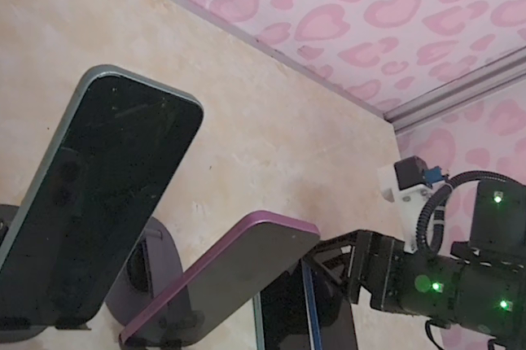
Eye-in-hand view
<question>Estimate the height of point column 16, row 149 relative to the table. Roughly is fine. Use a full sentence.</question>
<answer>Measured up from the table, point column 16, row 149 is at 0 in.</answer>
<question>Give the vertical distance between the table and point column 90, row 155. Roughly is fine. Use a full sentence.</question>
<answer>Point column 90, row 155 is 5 in above the table.</answer>
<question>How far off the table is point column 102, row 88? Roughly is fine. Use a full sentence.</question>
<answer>Relative to the table, the height of point column 102, row 88 is 6 in.</answer>
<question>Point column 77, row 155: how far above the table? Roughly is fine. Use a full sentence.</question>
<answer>Relative to the table, the height of point column 77, row 155 is 5 in.</answer>
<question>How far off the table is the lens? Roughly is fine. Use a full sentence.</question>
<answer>The lens's height over the table is 14 in.</answer>
